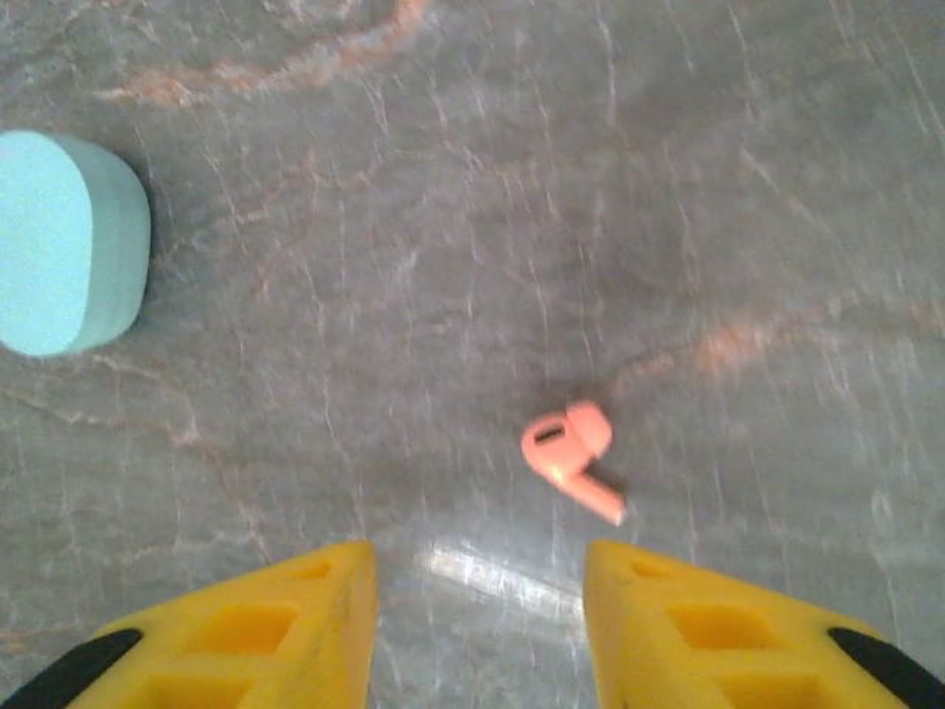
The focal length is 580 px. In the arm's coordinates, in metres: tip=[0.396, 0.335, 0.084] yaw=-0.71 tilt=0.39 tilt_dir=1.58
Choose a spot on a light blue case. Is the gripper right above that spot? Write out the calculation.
Light blue case: pixel (67, 245)
Going straight down, the gripper lands at: (533, 463)
Offset right in the picture: about -0.119 m
Offset up in the picture: about 0.052 m
Picture right, in the arm's axes = (cos(yaw), sin(yaw)) = (cos(-0.71), sin(-0.71)) = (0.758, -0.652)
Picture up, in the arm's axes = (-sin(yaw), cos(yaw)) = (0.652, 0.758)
Move = offset right * picture right + offset up * picture up = -0.119 * (0.758, -0.652) + 0.052 * (0.652, 0.758) = (-0.056, 0.117) m
Goal = tip + move = (0.396, 0.335) + (-0.056, 0.117) = (0.340, 0.452) m
Length of the move = sqrt((-0.056)^2 + 0.117^2) = 0.130 m
Lined up (within 0.02 m)? 0.130 >= 0.02, so no
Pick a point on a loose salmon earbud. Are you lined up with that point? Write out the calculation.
Loose salmon earbud: pixel (573, 451)
Going straight down, the gripper lands at: (533, 463)
Offset right in the picture: about 0.010 m
Offset up in the picture: about 0.003 m
Picture right, in the arm's axes = (cos(yaw), sin(yaw)) = (cos(-0.71), sin(-0.71)) = (0.758, -0.652)
Picture up, in the arm's axes = (-sin(yaw), cos(yaw)) = (0.652, 0.758)
Move = offset right * picture right + offset up * picture up = 0.010 * (0.758, -0.652) + 0.003 * (0.652, 0.758) = (0.010, -0.004) m
Goal = tip + move = (0.396, 0.335) + (0.010, -0.004) = (0.406, 0.331) m
Length of the move = sqrt(0.010^2 + (-0.004)^2) = 0.011 m
Lined up (within 0.02 m)? 0.011 < 0.02, so yes
